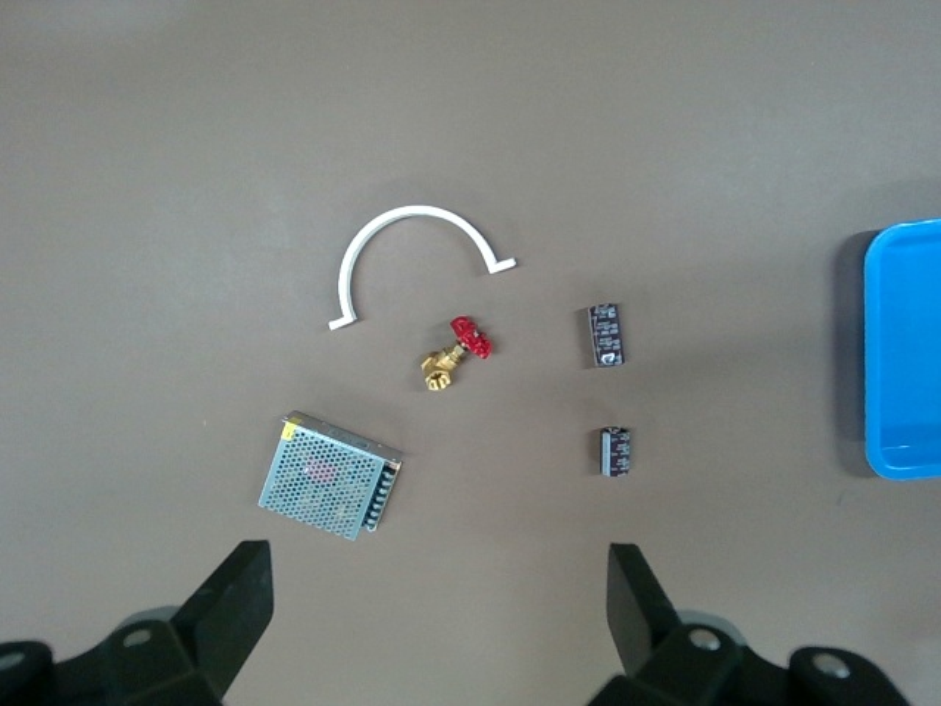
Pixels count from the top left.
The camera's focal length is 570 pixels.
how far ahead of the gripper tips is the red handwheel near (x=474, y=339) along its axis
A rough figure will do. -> Around 40 centimetres forward.
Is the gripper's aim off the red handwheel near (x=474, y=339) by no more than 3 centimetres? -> no
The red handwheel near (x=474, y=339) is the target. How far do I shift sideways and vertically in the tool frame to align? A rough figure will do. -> Move 1 centimetre right and 5 centimetres up.
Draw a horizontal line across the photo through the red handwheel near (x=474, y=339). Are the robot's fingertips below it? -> Yes.
